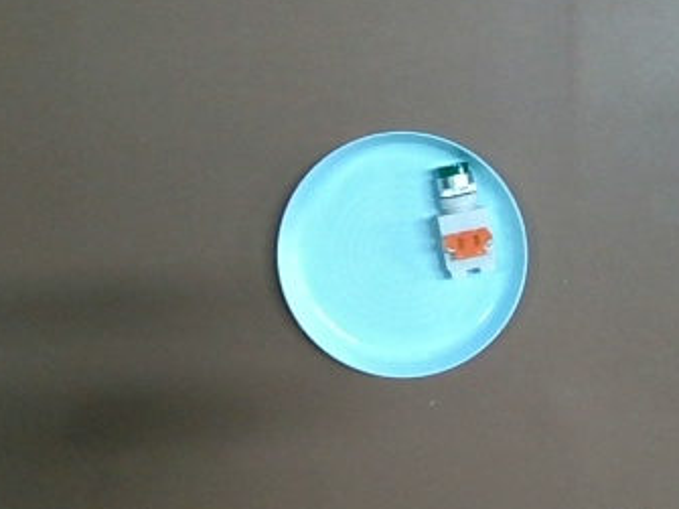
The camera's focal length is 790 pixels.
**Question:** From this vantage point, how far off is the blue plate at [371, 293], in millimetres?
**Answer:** 596 mm

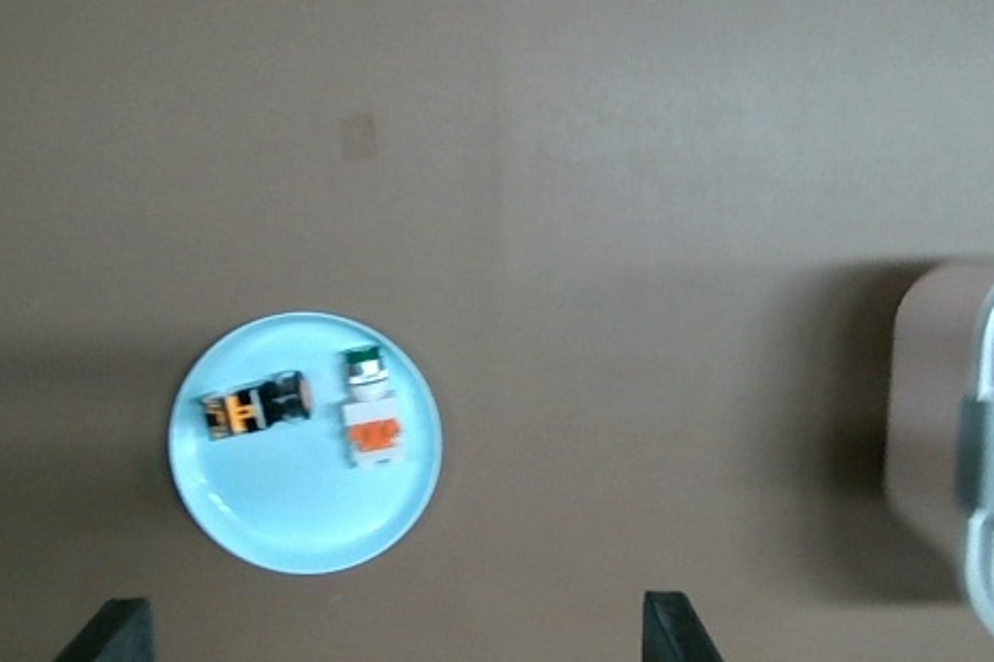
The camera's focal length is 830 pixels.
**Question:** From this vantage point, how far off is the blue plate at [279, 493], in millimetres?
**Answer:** 585 mm

